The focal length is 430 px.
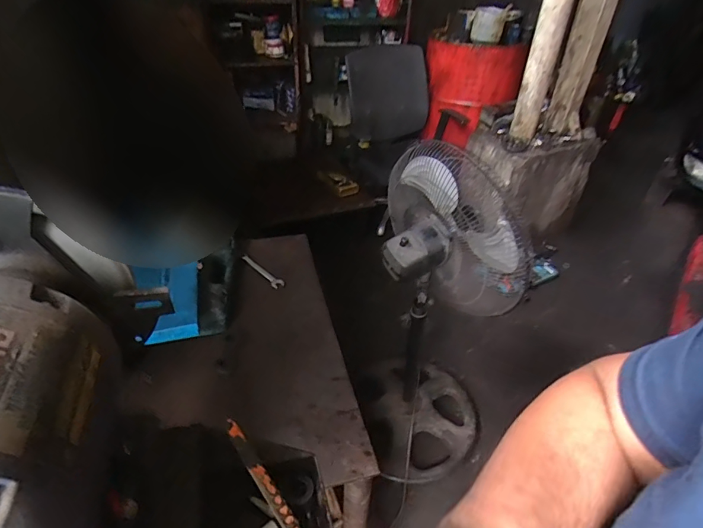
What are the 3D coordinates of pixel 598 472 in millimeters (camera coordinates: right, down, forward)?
(170, 143, 298)

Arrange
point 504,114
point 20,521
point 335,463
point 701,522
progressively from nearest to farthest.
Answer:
point 20,521 < point 701,522 < point 335,463 < point 504,114

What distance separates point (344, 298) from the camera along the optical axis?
8.832 feet

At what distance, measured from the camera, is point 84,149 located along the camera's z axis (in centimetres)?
179.4

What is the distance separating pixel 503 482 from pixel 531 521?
29 mm

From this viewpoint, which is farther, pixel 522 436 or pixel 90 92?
pixel 90 92

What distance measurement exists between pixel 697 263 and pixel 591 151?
78.5 cm

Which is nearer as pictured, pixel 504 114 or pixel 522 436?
pixel 522 436

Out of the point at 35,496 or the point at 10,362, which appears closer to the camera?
the point at 35,496

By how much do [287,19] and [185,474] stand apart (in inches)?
102.51

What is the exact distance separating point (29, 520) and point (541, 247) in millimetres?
2858

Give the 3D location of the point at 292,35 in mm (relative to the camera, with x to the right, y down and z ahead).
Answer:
(-338, -1309, 2479)

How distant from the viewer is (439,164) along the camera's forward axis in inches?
42.45

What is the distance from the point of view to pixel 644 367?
0.30 m

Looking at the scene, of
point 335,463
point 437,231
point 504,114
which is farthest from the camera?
point 504,114

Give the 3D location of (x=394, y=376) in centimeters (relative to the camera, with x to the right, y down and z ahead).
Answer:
(17.1, 44.6, 171.8)

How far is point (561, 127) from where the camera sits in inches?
93.19

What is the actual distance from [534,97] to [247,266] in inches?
69.74

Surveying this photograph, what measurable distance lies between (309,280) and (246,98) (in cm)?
196.0

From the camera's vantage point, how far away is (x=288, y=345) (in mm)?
804

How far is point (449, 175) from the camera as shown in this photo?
1070 millimetres

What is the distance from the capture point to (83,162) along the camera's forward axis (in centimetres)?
178.4

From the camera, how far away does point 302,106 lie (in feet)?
8.77
